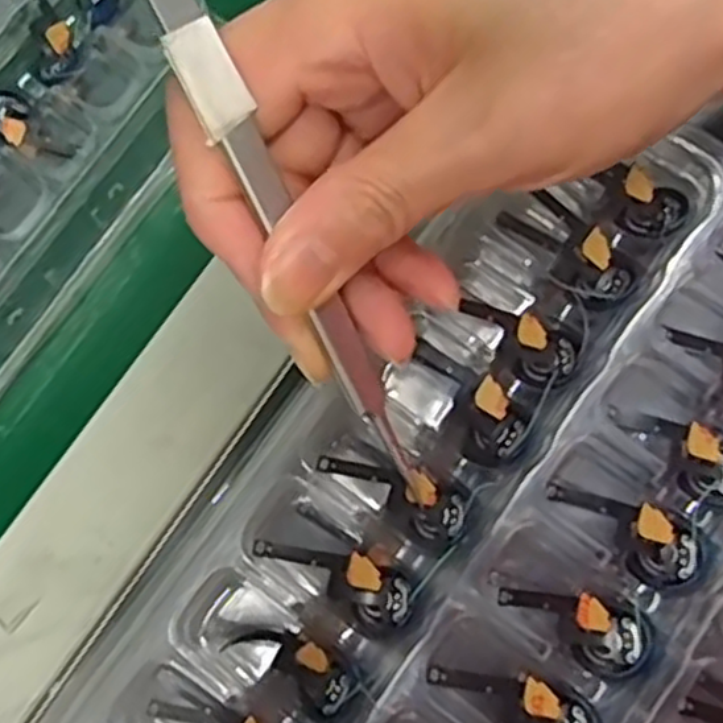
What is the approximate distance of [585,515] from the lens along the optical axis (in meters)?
0.216

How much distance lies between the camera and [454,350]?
8.80 inches

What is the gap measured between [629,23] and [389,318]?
77 millimetres

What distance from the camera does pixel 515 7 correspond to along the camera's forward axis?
0.162 metres

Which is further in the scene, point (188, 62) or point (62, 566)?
point (62, 566)

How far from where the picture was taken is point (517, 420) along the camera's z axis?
0.731ft

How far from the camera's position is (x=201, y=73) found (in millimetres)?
166

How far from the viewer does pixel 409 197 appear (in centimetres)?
17.6

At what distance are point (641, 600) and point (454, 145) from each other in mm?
117

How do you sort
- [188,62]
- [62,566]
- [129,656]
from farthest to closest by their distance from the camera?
[62,566] → [129,656] → [188,62]

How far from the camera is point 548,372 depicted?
0.746ft

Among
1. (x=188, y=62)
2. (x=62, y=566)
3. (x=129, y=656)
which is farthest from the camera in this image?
(x=62, y=566)

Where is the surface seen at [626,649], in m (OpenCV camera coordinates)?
(0.061, 0.067, 0.214)

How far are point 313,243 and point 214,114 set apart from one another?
0.031m

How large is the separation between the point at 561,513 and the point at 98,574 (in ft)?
0.468

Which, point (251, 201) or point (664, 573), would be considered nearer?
point (251, 201)

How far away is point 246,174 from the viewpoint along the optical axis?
0.176m

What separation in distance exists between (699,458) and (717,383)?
0.063ft

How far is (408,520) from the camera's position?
21.9cm

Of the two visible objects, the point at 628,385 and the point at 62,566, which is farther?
the point at 62,566

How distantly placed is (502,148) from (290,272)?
47 millimetres

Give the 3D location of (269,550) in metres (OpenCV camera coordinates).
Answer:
(-0.021, 0.044, 0.208)

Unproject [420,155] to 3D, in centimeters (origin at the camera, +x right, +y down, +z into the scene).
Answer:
(1.1, -4.0, 17.4)
